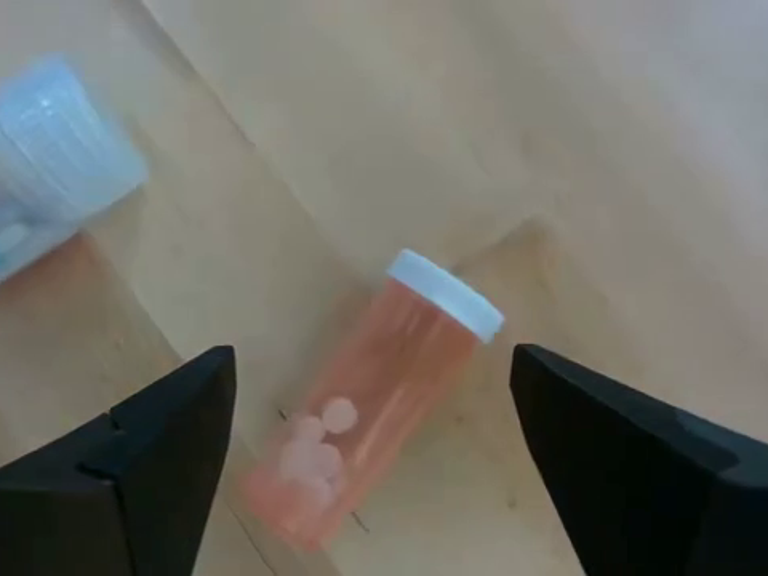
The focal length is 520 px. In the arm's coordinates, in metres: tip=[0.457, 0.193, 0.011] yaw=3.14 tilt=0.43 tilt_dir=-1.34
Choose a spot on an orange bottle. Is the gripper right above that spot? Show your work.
Orange bottle: pixel (365, 405)
Spot straight below the gripper: (387, 371)
Offset right in the image ≈ -0.005 m
Offset up in the image ≈ -0.007 m
Image right, in the arm's axes = (cos(yaw), sin(yaw)) = (cos(3.14), sin(3.14)) = (-1.000, 0.002)
Image up, in the arm's axes = (-sin(yaw), cos(yaw)) = (-0.002, -1.000)
Move = offset right * image right + offset up * image up = -0.005 * (-1.000, 0.002) + (-0.007) * (-0.002, -1.000) = (0.005, 0.007) m
Goal = tip + move = (0.457, 0.193) + (0.005, 0.007) = (0.462, 0.200) m
Length of the move = sqrt(0.005^2 + 0.007^2) = 0.009 m
Lined up (within 0.02 m)? 0.009 < 0.02, so yes
